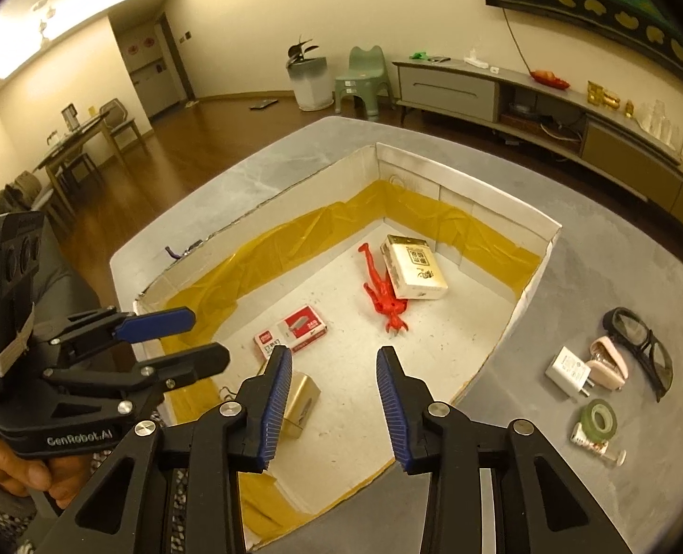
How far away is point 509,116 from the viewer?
116.4 cm

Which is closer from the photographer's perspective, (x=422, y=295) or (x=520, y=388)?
(x=520, y=388)

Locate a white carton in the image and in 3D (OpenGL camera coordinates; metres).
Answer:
(413, 268), at (0.073, 0.008, -0.291)

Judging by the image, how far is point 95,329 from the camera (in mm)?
138

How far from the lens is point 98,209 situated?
1.956 metres

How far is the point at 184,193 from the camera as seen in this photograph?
1.606 metres

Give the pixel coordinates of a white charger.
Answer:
(569,372)

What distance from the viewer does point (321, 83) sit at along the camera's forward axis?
1.977 m

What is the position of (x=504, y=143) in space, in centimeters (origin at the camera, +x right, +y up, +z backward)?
(98.2, 79.7, -141.3)

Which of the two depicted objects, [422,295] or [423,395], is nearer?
[423,395]

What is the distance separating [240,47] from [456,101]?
276.8 cm

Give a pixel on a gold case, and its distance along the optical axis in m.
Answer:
[302, 400], 0.222 m

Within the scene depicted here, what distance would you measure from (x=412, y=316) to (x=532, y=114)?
5.018 feet

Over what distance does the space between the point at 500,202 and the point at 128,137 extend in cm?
464.1

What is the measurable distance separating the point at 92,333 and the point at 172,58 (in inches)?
228.11

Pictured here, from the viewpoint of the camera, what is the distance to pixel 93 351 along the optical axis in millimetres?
137

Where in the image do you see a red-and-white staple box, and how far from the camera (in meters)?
[295, 329], 0.293 meters

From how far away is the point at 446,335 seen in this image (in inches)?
10.93

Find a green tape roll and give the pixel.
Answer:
[597, 419]

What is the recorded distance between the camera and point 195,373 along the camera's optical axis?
0.433 feet

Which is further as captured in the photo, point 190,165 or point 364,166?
point 190,165

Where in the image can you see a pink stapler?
(611, 367)

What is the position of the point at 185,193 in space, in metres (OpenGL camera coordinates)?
(-0.983, 0.531, -1.604)
